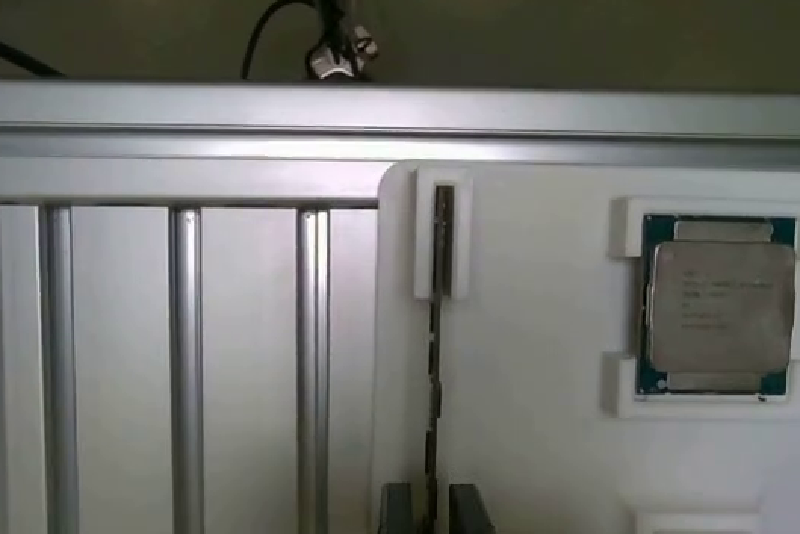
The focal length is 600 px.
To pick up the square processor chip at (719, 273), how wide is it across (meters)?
I'd estimate 0.044 meters.
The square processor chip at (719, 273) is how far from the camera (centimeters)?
Its depth is about 16.7 centimeters.
